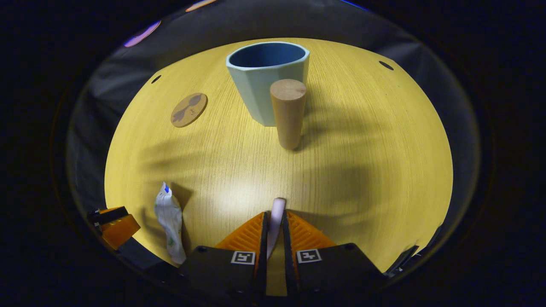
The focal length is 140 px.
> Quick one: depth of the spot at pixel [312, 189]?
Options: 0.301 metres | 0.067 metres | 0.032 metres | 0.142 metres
0.142 metres
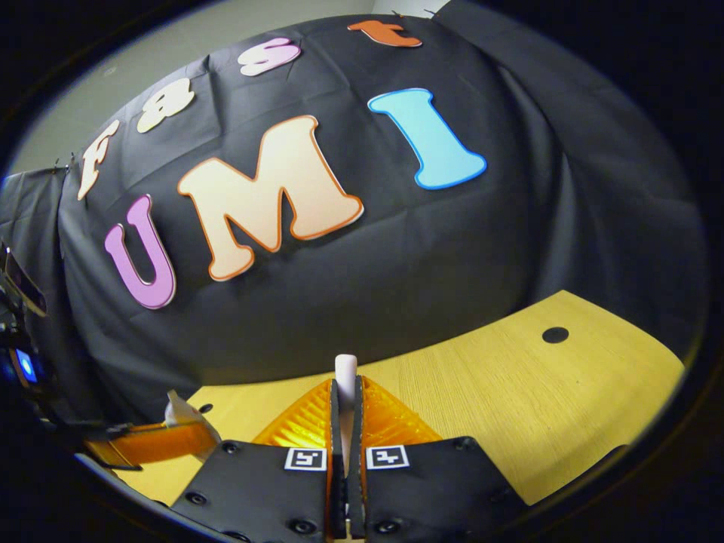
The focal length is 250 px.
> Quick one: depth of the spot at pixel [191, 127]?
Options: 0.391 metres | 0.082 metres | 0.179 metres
0.391 metres
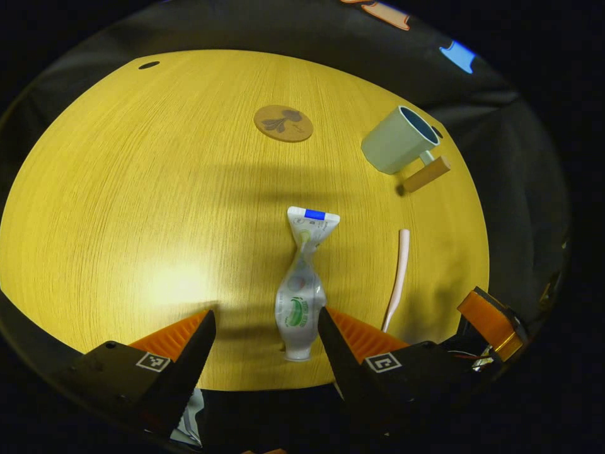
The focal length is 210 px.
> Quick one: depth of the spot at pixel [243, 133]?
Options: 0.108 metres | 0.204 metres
0.204 metres
